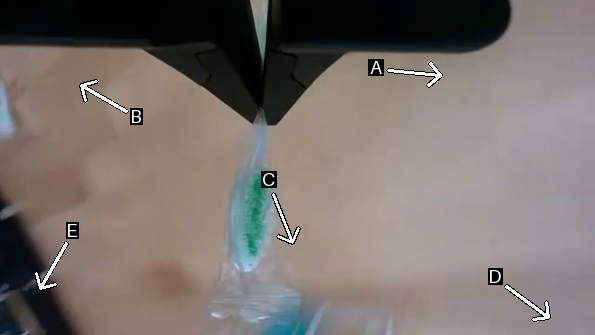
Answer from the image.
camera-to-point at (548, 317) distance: 186 millimetres
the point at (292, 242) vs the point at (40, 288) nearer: the point at (292, 242)
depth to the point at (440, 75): 172 millimetres
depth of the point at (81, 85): 299 millimetres
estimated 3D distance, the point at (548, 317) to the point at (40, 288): 609 millimetres
